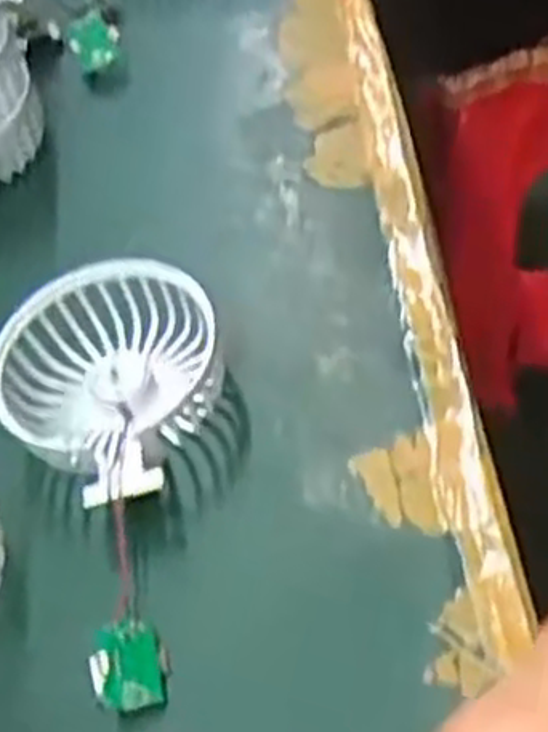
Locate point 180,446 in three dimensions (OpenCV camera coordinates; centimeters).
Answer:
(-3.6, 3.2, 44.0)

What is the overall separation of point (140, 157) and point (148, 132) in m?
0.018

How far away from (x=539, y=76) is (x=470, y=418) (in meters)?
0.667

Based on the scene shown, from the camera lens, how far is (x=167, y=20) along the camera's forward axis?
0.634 metres

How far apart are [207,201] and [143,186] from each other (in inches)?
1.54

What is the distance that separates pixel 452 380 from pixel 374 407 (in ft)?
0.108

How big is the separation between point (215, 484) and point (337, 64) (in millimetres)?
239

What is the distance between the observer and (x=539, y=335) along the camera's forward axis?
1.222 metres

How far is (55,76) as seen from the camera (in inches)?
24.25

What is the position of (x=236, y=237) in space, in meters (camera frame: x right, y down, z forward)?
(-0.016, -0.059, 0.520)

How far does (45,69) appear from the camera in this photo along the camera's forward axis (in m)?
0.620

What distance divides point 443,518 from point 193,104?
29.1cm

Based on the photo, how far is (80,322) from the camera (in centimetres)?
47.3

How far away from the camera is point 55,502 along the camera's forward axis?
0.448 m

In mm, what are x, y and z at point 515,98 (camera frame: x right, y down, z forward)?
(222, -244, 1014)

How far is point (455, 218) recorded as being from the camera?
1.122 m

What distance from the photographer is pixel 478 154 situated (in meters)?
1.071

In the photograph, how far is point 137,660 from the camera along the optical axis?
14.97 inches
